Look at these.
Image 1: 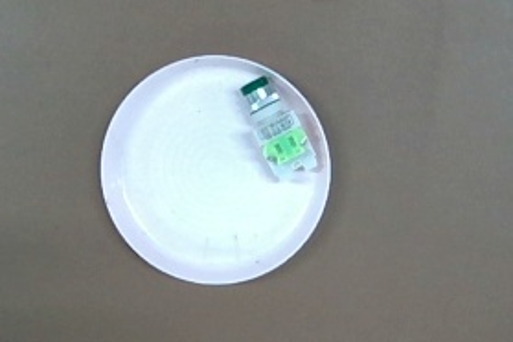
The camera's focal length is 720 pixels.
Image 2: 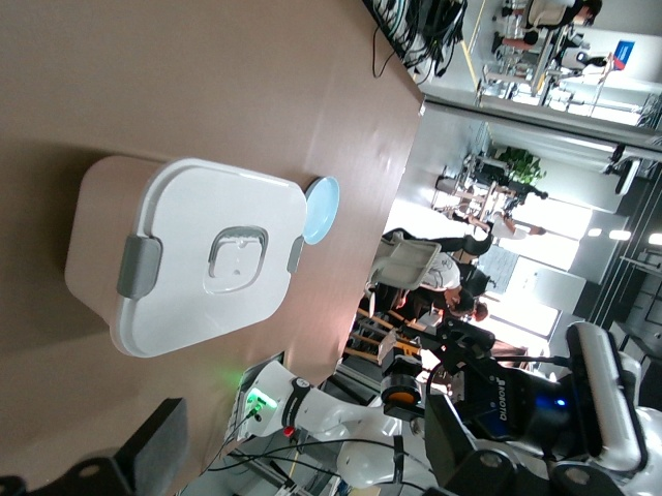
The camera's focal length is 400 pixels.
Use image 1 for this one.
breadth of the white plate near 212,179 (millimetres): 187
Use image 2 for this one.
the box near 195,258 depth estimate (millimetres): 474
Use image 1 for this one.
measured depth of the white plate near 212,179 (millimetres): 586
